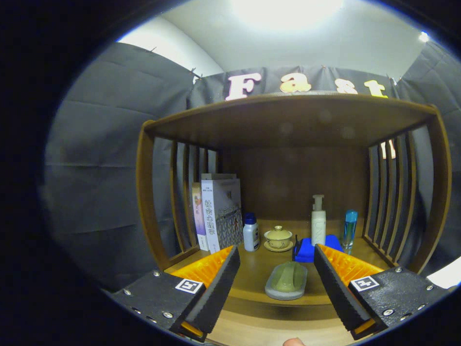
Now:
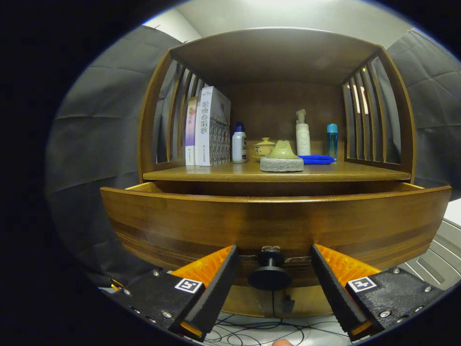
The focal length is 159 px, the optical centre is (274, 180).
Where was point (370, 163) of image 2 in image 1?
[384, 255]
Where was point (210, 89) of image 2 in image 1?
[210, 184]
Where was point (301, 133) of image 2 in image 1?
[316, 222]
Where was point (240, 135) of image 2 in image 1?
[252, 227]
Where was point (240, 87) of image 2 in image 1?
[251, 153]
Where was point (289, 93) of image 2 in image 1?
[306, 162]
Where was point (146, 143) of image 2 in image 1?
[157, 252]
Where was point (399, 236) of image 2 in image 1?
out of view
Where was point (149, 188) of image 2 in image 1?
hidden
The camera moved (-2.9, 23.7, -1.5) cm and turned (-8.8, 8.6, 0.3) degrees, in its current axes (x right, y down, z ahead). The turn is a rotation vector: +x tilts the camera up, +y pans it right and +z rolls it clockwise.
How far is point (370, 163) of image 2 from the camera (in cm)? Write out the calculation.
Same point in image 1: (384, 255)
Lens distortion: too large to triangulate
Estimated depth ≈ 37.9 cm
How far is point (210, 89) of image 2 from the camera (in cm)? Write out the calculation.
Same point in image 1: (210, 184)
Lens distortion: too large to triangulate
Estimated depth ≈ 33.6 cm
